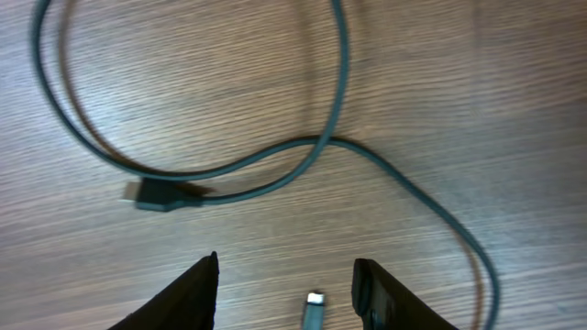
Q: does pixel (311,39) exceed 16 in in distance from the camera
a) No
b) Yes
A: a
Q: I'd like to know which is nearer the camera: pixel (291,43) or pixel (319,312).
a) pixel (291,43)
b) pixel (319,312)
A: a
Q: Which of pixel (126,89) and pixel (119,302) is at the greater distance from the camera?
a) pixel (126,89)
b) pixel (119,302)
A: b
